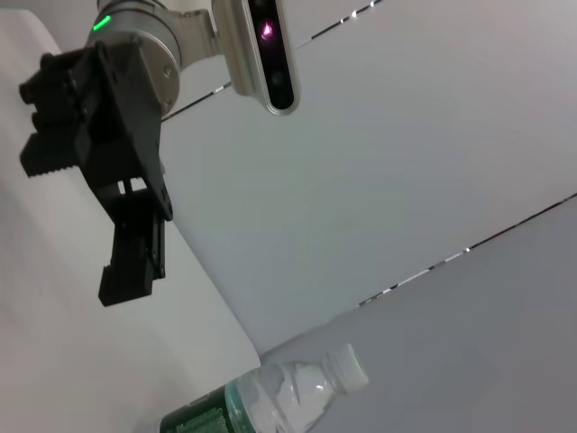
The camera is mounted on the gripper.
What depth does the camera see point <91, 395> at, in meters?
0.391 m.
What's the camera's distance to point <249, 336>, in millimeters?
885 mm.
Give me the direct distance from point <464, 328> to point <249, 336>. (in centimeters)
34.3 cm.
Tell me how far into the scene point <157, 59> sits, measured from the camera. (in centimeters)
31.0 cm.
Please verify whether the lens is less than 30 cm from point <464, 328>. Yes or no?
No.
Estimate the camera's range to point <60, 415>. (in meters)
0.348 m.
